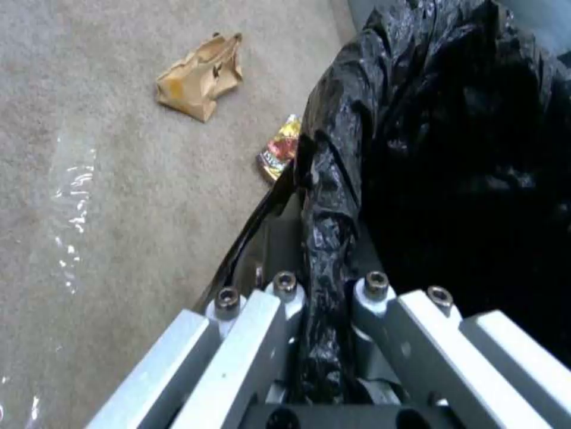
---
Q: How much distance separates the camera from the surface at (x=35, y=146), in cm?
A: 34.9 cm.
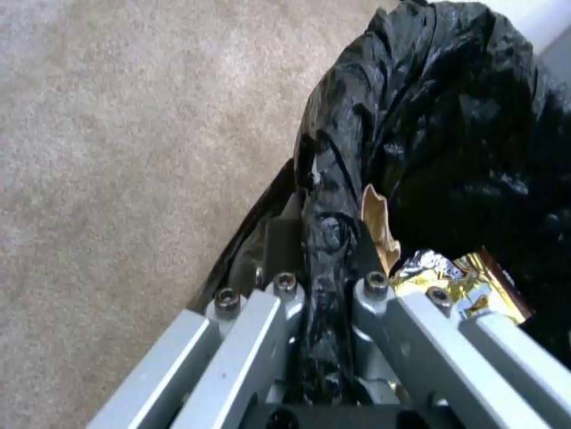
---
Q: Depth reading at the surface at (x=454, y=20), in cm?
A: 16.0 cm.
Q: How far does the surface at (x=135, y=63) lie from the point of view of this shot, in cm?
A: 40.4 cm.
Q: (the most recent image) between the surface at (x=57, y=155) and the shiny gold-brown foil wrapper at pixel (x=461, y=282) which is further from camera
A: The surface at (x=57, y=155).
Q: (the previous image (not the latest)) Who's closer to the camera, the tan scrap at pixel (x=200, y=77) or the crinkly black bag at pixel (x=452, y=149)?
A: The crinkly black bag.
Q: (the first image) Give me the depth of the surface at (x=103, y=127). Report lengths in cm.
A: 40.6 cm.
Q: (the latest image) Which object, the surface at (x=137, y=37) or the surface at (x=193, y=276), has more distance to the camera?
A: The surface at (x=137, y=37).
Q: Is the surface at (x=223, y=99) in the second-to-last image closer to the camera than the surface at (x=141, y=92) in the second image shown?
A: No.
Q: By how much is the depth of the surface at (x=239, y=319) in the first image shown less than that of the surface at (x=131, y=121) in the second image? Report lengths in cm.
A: 29.5 cm.
